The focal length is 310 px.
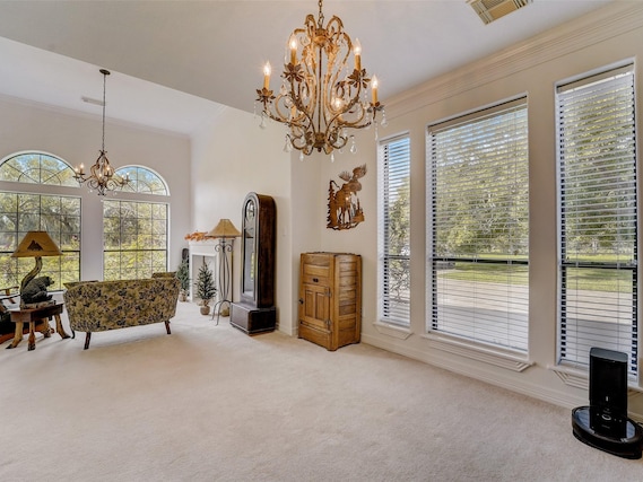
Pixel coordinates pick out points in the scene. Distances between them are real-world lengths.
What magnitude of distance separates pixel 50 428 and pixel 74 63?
459 centimetres

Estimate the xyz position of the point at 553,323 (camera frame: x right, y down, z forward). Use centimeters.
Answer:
(185, 66, 239)

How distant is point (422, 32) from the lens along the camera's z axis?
7.97 ft

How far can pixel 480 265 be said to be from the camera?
2.89 metres

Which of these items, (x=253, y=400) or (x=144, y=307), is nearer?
(x=253, y=400)

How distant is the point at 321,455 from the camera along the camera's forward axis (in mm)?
1866

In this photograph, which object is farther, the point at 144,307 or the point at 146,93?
the point at 146,93

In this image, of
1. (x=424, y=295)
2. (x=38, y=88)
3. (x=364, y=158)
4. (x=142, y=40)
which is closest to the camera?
(x=142, y=40)

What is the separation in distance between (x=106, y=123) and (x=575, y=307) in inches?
323

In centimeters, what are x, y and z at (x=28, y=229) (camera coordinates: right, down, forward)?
(-533, -21, 592)

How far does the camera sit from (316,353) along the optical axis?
11.7 feet

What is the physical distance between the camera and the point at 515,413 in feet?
7.38

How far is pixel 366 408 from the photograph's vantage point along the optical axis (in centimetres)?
238

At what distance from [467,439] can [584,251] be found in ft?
5.41

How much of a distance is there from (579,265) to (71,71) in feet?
21.8

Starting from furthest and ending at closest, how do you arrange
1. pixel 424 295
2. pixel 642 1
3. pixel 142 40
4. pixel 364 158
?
1. pixel 364 158
2. pixel 424 295
3. pixel 142 40
4. pixel 642 1

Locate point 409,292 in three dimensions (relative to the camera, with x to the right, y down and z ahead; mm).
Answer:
(996, 584, 3446)

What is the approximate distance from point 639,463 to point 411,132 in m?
3.11

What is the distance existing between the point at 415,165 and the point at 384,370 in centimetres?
217

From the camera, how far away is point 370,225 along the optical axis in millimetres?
3823

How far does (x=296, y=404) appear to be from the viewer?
245 centimetres

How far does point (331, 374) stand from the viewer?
3004 mm

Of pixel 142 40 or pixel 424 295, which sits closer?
pixel 142 40
